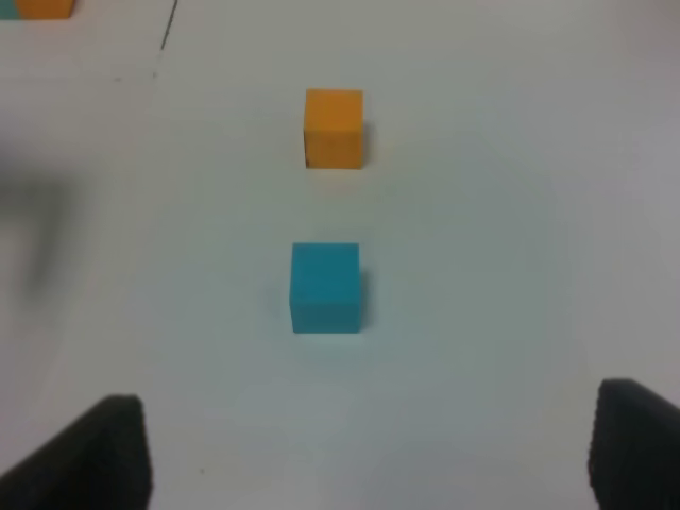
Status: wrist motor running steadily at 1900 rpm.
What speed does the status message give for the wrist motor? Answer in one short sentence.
The wrist motor is running at 1900 rpm.
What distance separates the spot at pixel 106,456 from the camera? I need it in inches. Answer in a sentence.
The camera is 3.9 inches from the spot at pixel 106,456.
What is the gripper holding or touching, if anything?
Nothing
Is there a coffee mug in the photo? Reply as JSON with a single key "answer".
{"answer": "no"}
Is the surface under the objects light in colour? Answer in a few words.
Yes, it is light.
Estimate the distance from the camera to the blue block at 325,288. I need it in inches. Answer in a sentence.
I'd say 14.7 inches.
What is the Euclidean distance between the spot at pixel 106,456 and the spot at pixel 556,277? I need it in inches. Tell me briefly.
Estimated: 14.9 inches.
